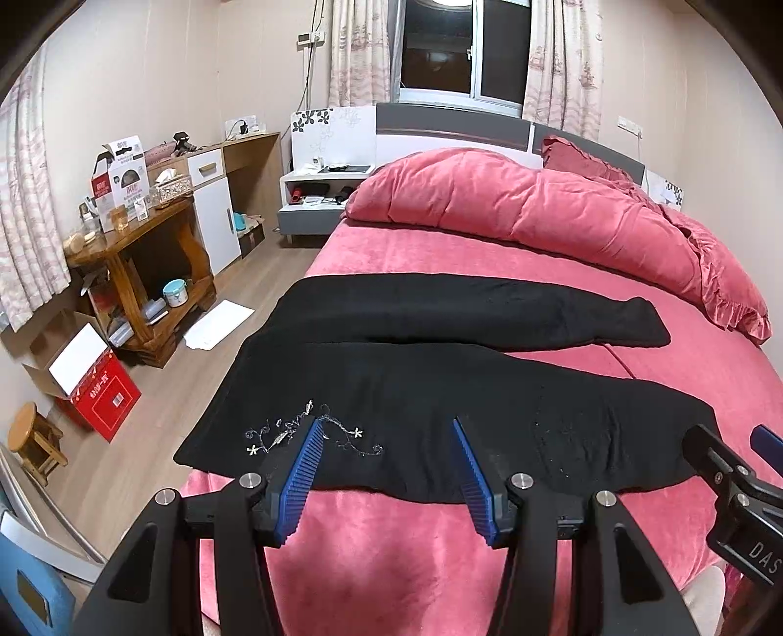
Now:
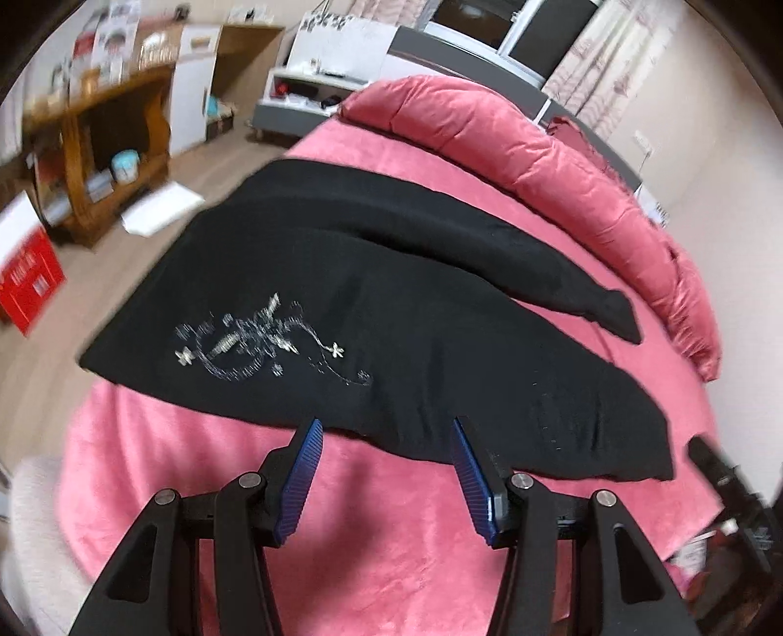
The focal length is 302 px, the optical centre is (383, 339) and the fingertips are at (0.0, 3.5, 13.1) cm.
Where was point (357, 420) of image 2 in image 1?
[374, 480]
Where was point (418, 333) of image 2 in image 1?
[418, 408]
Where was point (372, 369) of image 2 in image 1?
[384, 441]
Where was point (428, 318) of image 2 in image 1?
[426, 394]
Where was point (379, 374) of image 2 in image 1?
[390, 444]
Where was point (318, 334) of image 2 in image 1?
[342, 424]
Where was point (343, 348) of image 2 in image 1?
[362, 430]
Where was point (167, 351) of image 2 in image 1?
[241, 449]
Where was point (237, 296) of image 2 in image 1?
[281, 403]
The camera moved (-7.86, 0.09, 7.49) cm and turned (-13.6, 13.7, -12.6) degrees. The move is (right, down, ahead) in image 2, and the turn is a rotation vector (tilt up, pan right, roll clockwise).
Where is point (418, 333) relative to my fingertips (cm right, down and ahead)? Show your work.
Same point in image 1: (418, 408)
Lens distortion: small
Corrected for the turn = (418, 408) rotated by (13.6, -13.7, 12.6) degrees = (338, 333)
Parallax in x = 338 - 418 = -80 px
Pixels from centre = 338 - 383 = -45 px
Depth = (focal length × move right - pixels from centre × move ahead) / parallax = (302 × (-7.86) - (-45) × 7.49) / (-80) = (-2373.72 - (-337.05)) / (-80) = -2036.67 / (-80) = 25.5 cm
Right of the camera = (x - centre x) × depth / focal length = (418 - 383) × 25.5 / 302 = 3.0 cm
Down from the camera = (y - centre y) × depth / focal length = (333 - 339) × 25.5 / 302 = -0.5 cm
Offset = (right, down, depth) - fingertips = (3.0, -0.5, 25.5) - (0.0, 3.5, 13.1) = (3.0, -4.0, 12.4) cm
Would closing now pinch that exact spot? no
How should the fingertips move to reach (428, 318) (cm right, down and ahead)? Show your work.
Same point in image 1: (426, 394)
Lens distortion: small
Corrected for the turn = (426, 394) rotated by (13.6, -13.7, 12.6) degrees = (349, 322)
Parallax in x = 349 - 428 = -79 px
Pixels from centre = 349 - 383 = -34 px
Depth = (focal length × move right - pixels from centre × move ahead) / parallax = (302 × (-7.86) - (-34) × 7.49) / (-79) = (-2373.72 - (-254.66)) / (-79) = -2119.06 / (-79) = 26.8 cm
Right of the camera = (x - centre x) × depth / focal length = (428 - 383) × 26.8 / 302 = 4.0 cm
Down from the camera = (y - centre y) × depth / focal length = (318 - 339) × 26.8 / 302 = -1.9 cm
Offset = (right, down, depth) - fingertips = (4.0, -1.9, 26.8) - (0.0, 3.5, 13.1) = (4.0, -5.4, 13.7) cm
Would closing now pinch that exact spot? no
